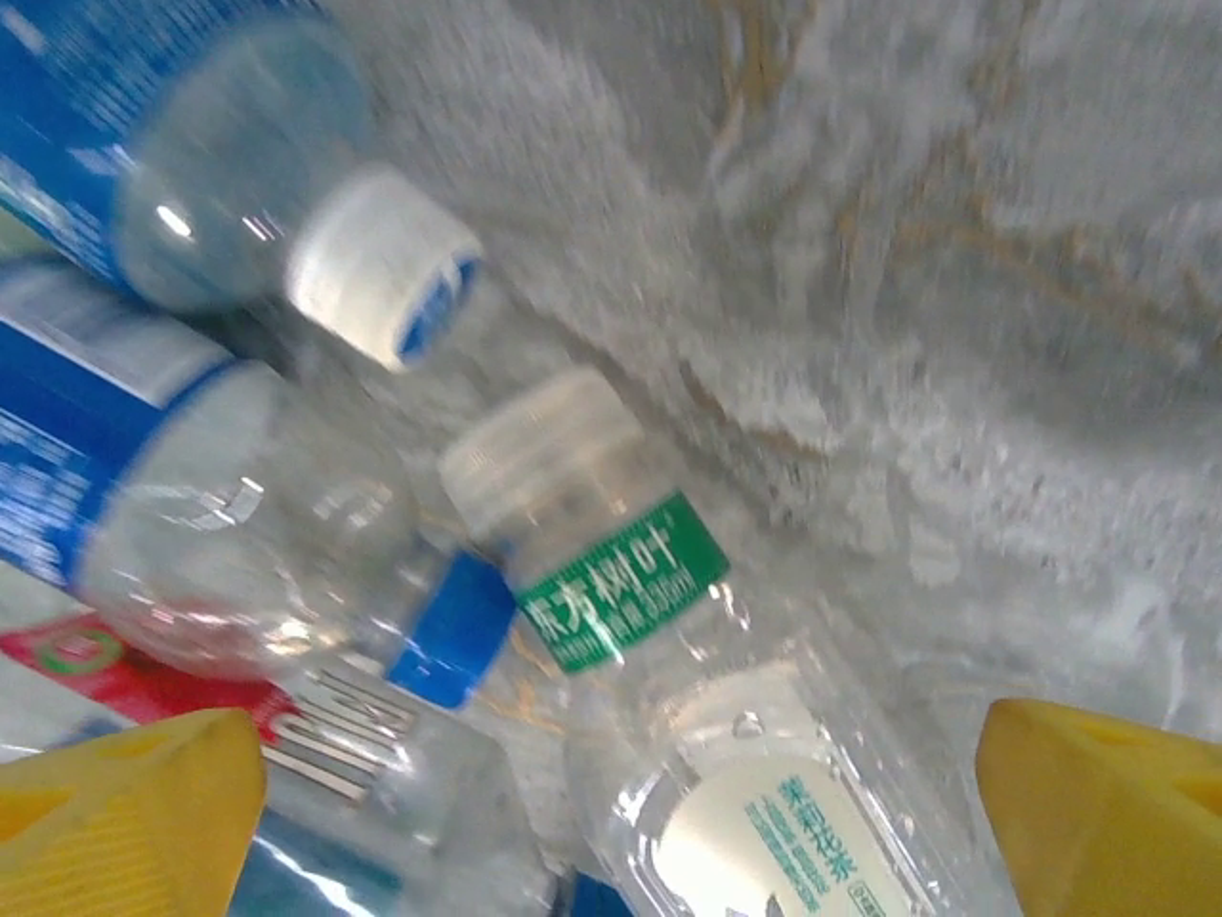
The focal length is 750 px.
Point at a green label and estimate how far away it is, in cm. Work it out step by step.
Pixel: (655, 568)
Edge pixels: (543, 639), (709, 533)
Apparent span = sqrt((709 - 543)^2 + (639 - 533)^2) = 197 px
True span: about 3.7 cm
Depth = focal length * true span / apparent span = 750 * 3.7 / 197 = 14.1 cm
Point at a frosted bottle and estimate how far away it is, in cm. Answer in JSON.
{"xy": [188, 148], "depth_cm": 11.2}
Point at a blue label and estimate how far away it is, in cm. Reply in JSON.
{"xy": [96, 367], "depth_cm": 12.5}
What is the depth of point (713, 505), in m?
0.171
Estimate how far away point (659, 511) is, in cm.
13.7
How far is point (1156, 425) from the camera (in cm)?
16.1
